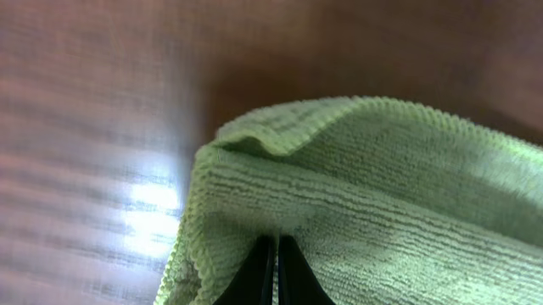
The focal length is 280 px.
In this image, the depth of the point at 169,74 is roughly 0.081 m.
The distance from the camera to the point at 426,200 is 0.096 m.
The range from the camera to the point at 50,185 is 0.087 m.
